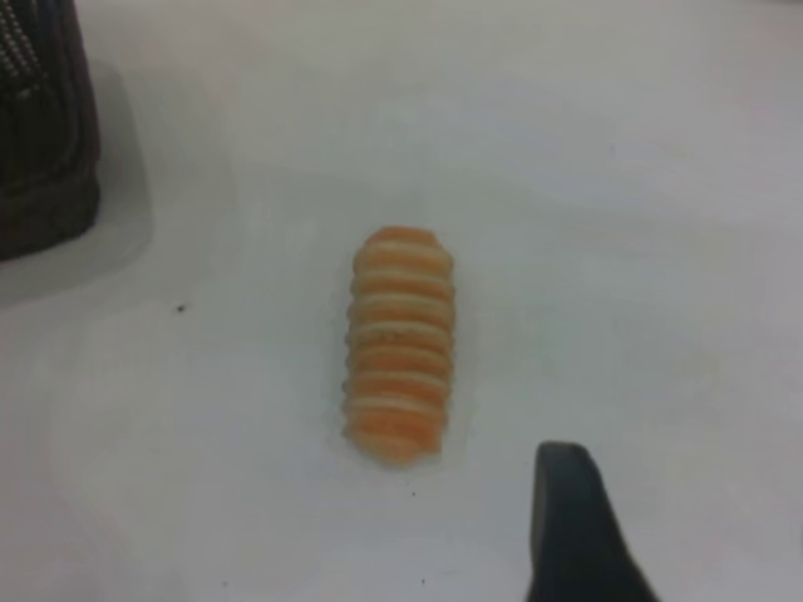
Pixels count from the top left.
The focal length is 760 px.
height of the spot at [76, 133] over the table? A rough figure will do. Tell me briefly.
Its height is 3 inches.
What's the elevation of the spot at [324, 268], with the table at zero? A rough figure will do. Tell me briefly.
It's 0 inches up.
